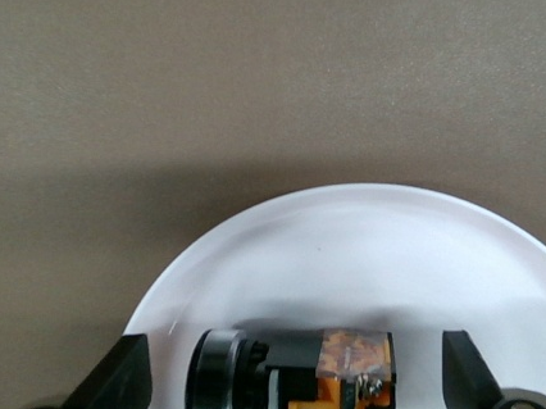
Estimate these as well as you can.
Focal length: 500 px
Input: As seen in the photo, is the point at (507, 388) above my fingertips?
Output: no
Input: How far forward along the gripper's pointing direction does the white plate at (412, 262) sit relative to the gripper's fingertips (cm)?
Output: 1.5 centimeters
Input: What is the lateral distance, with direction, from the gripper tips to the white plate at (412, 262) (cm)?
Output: right 4.1 centimeters
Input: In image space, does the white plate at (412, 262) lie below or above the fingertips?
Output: above
